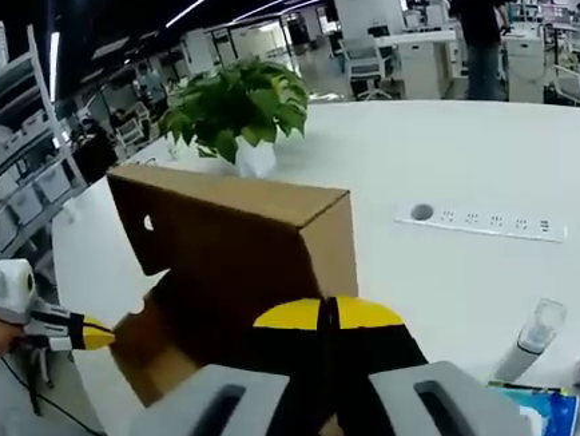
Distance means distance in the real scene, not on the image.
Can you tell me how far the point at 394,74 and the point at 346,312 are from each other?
133.67 inches

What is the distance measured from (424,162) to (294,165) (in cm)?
32.9

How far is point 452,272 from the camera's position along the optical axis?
0.326 metres

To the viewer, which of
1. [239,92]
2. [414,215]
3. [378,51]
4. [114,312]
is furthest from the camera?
[378,51]

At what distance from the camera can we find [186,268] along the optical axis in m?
0.304

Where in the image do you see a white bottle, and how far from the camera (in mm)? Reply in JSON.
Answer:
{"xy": [528, 343], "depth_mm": 146}

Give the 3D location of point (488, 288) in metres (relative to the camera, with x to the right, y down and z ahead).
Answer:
(0.242, 0.100, 0.283)

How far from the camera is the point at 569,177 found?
0.331m

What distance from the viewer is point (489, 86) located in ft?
6.153

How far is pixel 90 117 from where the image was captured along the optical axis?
186.30 inches

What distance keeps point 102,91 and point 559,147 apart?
692.7cm

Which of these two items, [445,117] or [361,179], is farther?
[445,117]

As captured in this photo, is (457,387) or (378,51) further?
(378,51)

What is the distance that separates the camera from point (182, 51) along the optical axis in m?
5.290

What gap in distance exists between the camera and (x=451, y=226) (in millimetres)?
387

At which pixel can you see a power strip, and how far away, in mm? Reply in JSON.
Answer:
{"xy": [481, 220], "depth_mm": 368}

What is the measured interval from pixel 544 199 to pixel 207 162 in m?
0.959

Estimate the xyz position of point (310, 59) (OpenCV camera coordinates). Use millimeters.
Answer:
(348, -3141, 4973)

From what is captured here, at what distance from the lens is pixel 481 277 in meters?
0.299
